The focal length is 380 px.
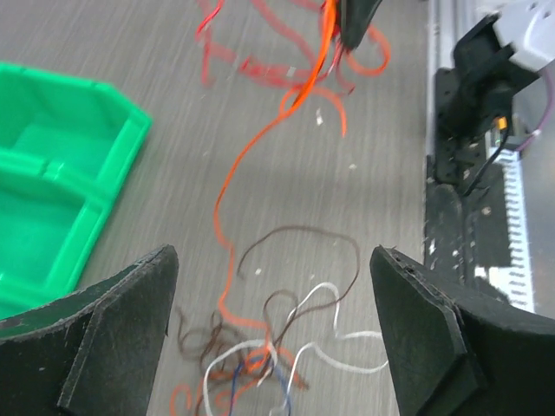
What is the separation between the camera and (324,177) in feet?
1.597

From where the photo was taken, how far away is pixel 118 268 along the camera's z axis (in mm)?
430

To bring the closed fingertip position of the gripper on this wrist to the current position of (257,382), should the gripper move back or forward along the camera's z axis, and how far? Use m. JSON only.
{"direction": "forward", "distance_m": 0.234}

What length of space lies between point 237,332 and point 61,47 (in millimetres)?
500

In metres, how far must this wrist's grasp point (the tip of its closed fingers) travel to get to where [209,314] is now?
0.290

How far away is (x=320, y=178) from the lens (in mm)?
487

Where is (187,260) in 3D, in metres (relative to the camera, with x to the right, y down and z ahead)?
(-0.103, 0.061, 0.436)

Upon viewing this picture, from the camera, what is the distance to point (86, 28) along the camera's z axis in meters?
0.588

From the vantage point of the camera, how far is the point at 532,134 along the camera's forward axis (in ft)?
1.699

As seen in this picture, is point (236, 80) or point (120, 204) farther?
point (236, 80)

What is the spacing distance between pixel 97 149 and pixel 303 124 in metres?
0.275

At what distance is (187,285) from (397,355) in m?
0.339

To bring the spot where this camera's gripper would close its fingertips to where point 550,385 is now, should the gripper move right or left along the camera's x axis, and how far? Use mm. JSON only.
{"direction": "right", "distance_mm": 41}

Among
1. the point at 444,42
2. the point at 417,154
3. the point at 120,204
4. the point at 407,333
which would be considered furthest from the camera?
the point at 444,42

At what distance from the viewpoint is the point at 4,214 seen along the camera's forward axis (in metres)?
0.452

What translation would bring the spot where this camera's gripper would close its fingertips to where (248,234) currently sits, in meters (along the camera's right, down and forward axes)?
(-0.035, 0.013, 0.302)

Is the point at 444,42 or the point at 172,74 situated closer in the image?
the point at 172,74

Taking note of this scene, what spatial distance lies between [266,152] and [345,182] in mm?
112

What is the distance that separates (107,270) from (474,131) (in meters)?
0.491

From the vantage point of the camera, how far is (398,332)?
4.56 inches

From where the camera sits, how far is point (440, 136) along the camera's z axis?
0.511 metres

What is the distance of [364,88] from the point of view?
552 mm

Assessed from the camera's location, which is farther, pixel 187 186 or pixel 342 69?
pixel 342 69

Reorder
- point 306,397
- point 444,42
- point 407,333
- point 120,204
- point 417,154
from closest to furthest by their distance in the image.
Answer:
1. point 407,333
2. point 306,397
3. point 120,204
4. point 417,154
5. point 444,42

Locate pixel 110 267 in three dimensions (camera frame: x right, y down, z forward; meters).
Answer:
(-0.190, 0.068, 0.430)

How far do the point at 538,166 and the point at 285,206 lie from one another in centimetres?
35.4

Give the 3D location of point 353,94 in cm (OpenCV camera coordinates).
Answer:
(11.2, -16.7, 54.7)
